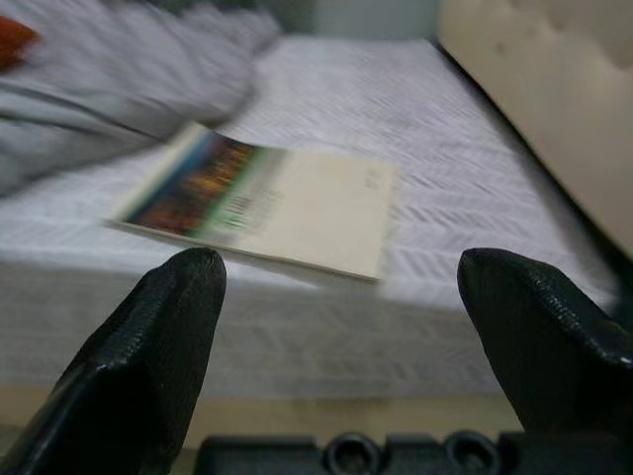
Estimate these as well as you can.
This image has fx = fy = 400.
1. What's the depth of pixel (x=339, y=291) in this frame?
Somewhere near 38.9 cm.
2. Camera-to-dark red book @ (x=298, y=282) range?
I can't see the dark red book here.
